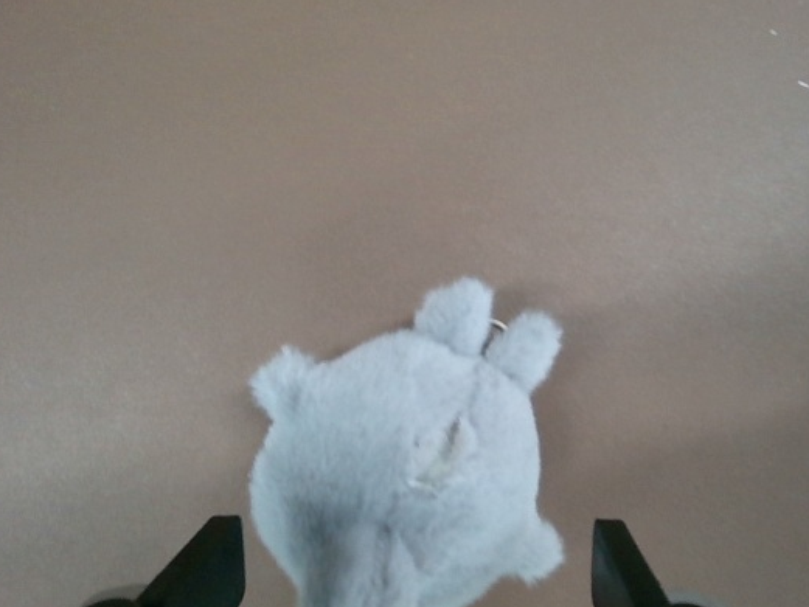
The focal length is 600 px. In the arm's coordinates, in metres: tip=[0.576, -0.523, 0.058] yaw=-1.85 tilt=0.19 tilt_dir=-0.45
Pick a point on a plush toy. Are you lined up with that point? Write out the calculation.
Plush toy: pixel (396, 474)
Going straight down, the gripper lands at: (417, 553)
Gap right in the picture ≈ -0.005 m
Gap up in the picture ≈ 0.022 m
Picture right, in the arm's axes = (cos(yaw), sin(yaw)) = (cos(-1.85), sin(-1.85)) = (-0.276, -0.961)
Picture up, in the arm's axes = (-sin(yaw), cos(yaw)) = (0.961, -0.276)
Move = gap right · picture right + gap up · picture up = -0.005 · (-0.276, -0.961) + 0.022 · (0.961, -0.276) = (0.023, -0.001) m
Goal = tip + move = (0.576, -0.523) + (0.023, -0.001) = (0.599, -0.524) m
Length of the move = √(0.023² + (-0.001)²) = 0.023 m
Lined up (within 0.02 m)? 0.023 ≥ 0.02, so no
